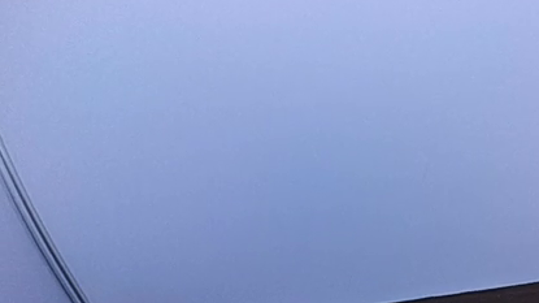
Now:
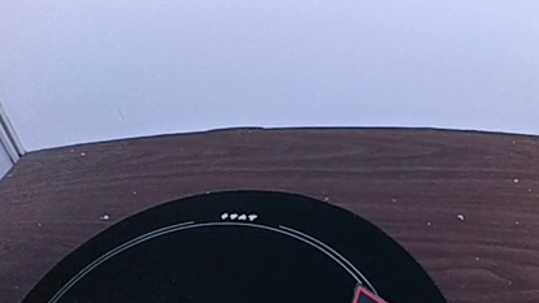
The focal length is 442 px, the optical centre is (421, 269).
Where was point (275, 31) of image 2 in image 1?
[294, 240]
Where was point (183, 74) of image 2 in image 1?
[231, 277]
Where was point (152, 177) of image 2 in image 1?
out of view
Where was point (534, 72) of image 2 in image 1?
[502, 234]
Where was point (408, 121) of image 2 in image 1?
[413, 294]
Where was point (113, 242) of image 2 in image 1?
out of view
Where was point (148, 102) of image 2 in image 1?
[208, 299]
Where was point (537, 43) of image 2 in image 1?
[497, 211]
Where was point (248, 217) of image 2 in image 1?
out of view
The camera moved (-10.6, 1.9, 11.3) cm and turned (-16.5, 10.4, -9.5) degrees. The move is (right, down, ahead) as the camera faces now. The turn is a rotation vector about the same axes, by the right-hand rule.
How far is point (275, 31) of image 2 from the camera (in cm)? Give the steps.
In image 1: (294, 240)
Lens distortion: too large to triangulate
Depth ≈ 44.9 cm
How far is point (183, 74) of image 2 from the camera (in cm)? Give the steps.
In image 1: (231, 277)
Lens distortion: too large to triangulate
Depth ≈ 48.7 cm
